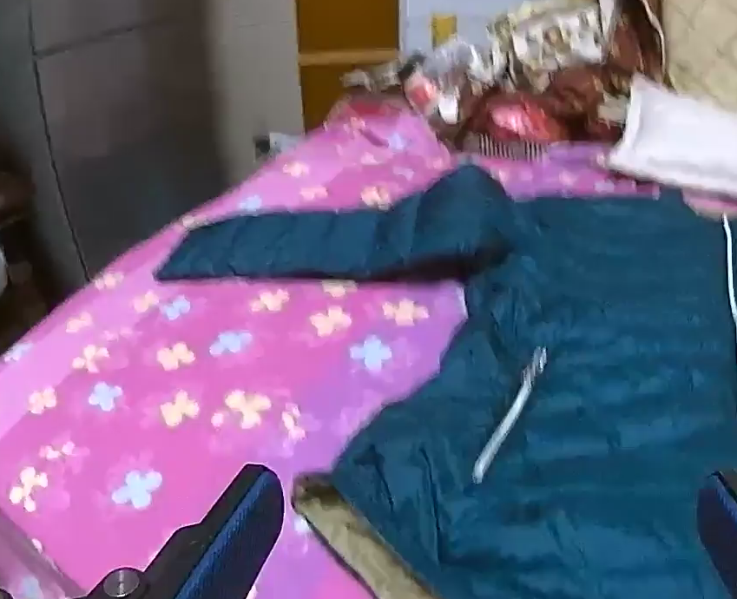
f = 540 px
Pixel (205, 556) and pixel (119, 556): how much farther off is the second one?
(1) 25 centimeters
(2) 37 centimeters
1
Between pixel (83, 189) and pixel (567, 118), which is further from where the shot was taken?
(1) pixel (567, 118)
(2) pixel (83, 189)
2
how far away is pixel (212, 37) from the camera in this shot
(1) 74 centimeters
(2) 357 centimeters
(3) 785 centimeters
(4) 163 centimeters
4
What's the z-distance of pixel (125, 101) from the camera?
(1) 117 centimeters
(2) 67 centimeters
1
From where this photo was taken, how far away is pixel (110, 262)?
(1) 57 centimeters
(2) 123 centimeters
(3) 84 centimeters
2
